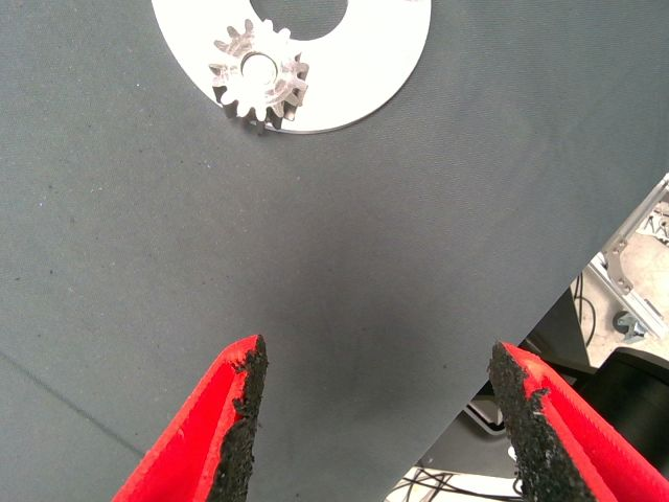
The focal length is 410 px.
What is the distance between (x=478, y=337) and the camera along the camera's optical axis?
23.4cm

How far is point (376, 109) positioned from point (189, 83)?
0.094m

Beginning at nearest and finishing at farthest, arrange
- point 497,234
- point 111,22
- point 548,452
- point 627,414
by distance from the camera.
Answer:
1. point 548,452
2. point 111,22
3. point 497,234
4. point 627,414

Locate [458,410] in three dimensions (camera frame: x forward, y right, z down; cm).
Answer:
(23.5, 6.8, 9.0)

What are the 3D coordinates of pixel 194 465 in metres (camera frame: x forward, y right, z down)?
(0.069, -0.025, 0.036)

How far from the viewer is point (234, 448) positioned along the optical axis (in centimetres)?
7.2

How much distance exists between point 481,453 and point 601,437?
3.080 ft

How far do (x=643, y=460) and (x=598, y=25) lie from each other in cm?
26.1

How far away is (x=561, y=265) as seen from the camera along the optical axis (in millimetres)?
242

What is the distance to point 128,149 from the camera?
0.629 ft

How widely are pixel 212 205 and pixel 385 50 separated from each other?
0.119 meters

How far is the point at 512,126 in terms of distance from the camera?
0.230 metres

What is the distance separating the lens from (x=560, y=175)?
0.238 m

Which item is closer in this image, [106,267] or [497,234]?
[106,267]

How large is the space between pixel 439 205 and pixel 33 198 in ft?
0.657

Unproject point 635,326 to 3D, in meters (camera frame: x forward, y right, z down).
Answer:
(1.243, 0.907, 0.222)

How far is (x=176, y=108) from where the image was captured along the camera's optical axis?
19.4 centimetres

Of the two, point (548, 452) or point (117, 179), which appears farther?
point (117, 179)

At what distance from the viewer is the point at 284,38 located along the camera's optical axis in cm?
17.8

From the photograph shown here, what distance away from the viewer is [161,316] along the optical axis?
7.87 inches

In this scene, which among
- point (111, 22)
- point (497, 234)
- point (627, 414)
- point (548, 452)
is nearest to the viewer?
point (548, 452)

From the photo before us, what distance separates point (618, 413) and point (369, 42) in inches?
18.18

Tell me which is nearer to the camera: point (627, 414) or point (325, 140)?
point (325, 140)
